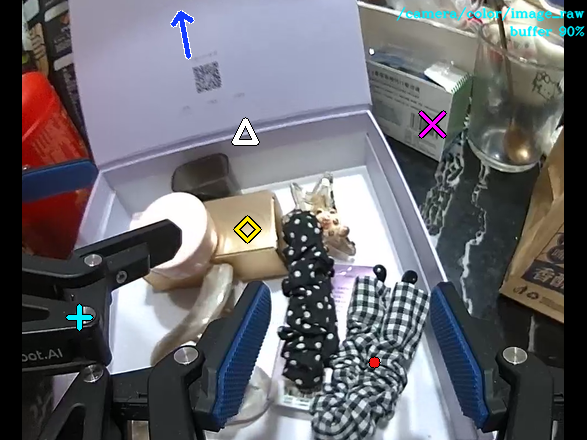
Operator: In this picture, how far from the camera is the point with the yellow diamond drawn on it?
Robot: 8.1 inches
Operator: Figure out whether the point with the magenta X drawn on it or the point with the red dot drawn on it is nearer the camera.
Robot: the point with the red dot drawn on it
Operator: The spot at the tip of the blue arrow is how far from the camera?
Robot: 7.8 inches
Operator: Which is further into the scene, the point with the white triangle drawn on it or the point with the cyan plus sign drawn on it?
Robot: the point with the white triangle drawn on it
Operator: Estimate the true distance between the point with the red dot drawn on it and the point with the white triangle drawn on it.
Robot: 6.8 inches
